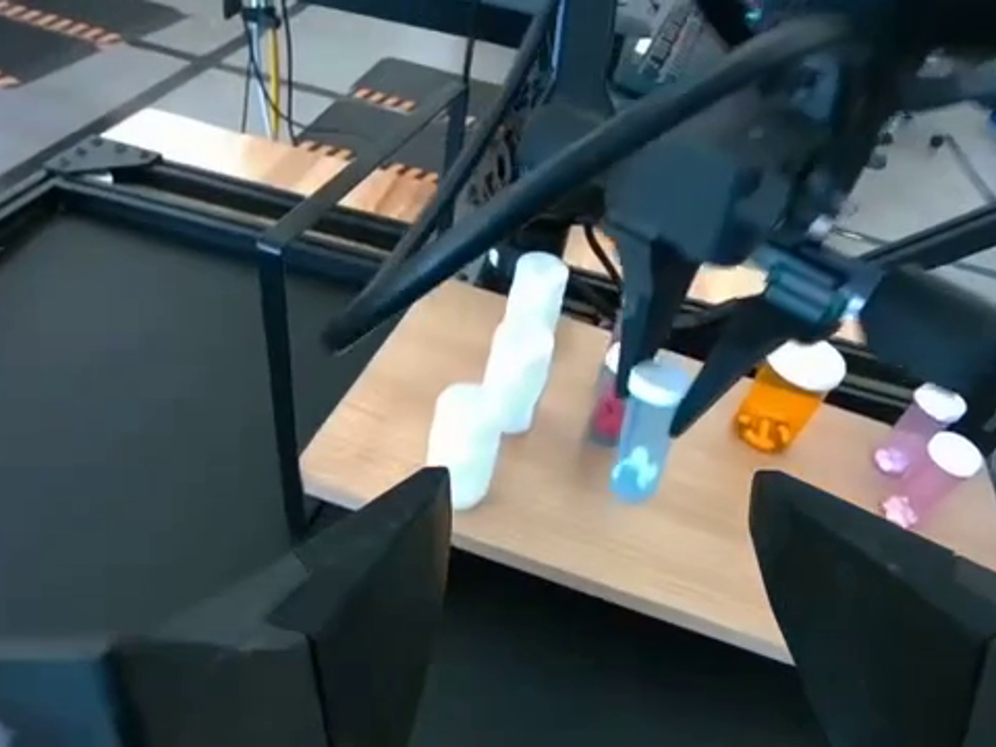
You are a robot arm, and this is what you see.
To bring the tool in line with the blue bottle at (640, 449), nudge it right.
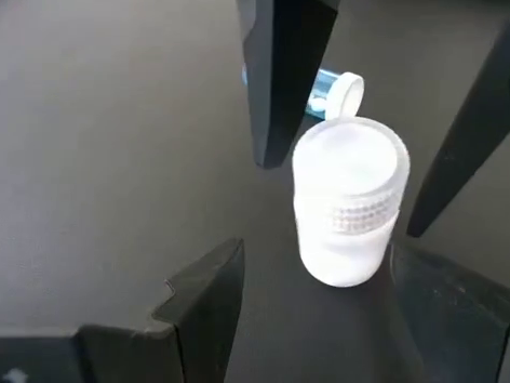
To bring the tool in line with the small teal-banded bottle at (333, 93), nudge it right.
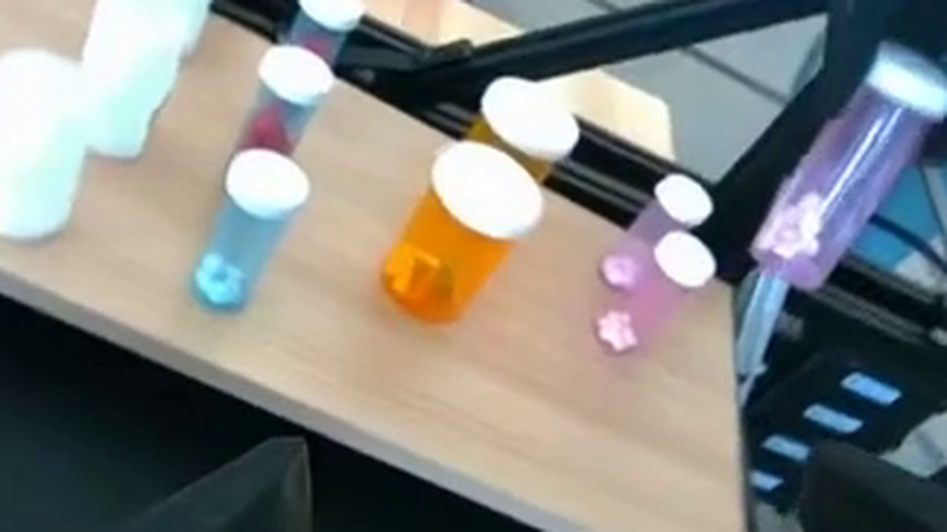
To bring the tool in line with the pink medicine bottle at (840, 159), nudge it right.
